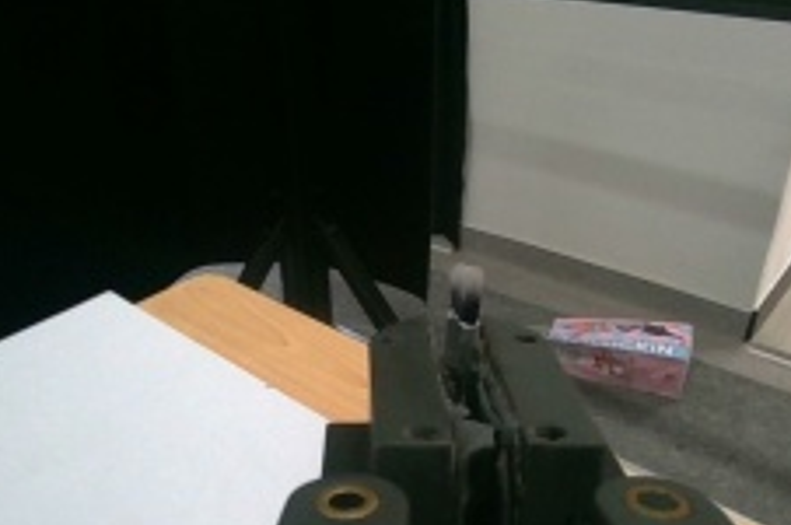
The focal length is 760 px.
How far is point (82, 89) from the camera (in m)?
1.222
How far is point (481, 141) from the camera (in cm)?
185.1
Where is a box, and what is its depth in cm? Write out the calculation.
Location: (614, 351)
Opposite edges: (618, 383), (622, 320)
Size in the image = sqrt((622 - 618)^2 + (383 - 320)^2) = 63 px
True size: about 12.8 cm
Depth = focal length * true size / size in the image = 760 * 12.8 / 63 = 154.4 cm
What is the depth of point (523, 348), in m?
0.103
